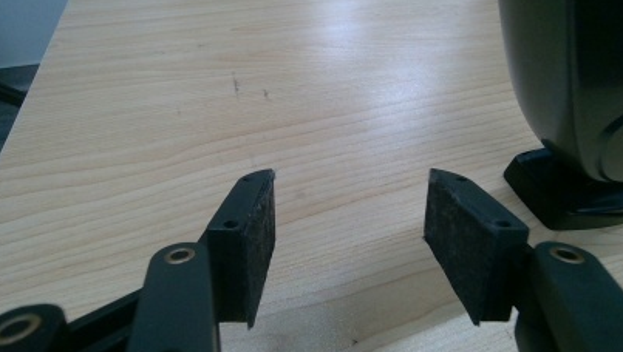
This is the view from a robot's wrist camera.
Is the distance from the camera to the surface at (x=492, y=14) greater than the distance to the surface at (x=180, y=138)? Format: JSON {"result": true}
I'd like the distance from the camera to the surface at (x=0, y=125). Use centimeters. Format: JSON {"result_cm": 112.0}
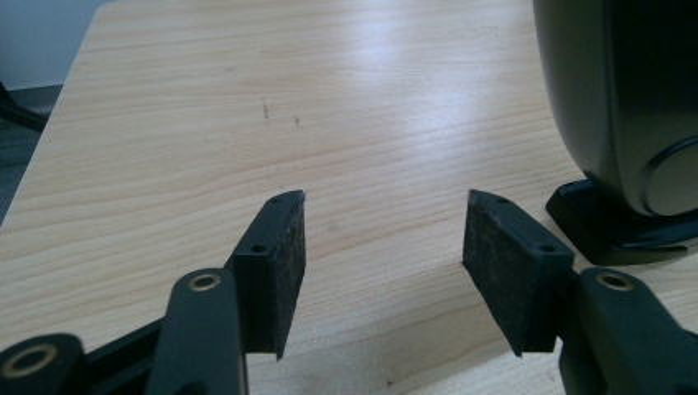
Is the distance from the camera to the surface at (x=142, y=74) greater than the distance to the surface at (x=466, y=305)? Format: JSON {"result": true}
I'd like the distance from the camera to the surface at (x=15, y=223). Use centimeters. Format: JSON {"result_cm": 19.1}
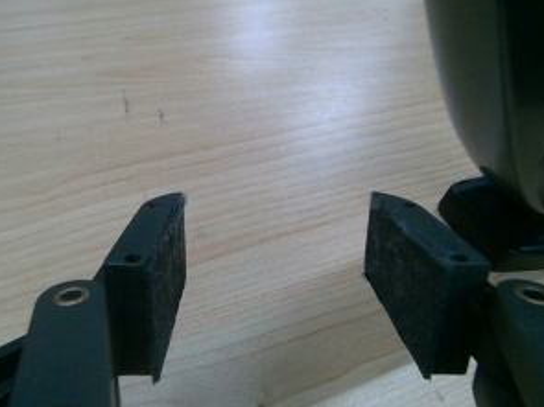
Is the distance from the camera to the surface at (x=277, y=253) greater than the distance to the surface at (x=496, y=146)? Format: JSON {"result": true}
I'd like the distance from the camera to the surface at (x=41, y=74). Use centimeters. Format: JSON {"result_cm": 27.5}
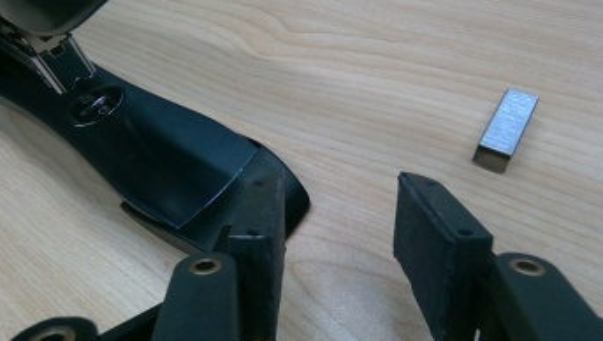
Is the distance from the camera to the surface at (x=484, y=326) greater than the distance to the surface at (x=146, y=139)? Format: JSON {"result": false}
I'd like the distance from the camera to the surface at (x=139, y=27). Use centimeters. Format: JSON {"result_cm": 24.5}
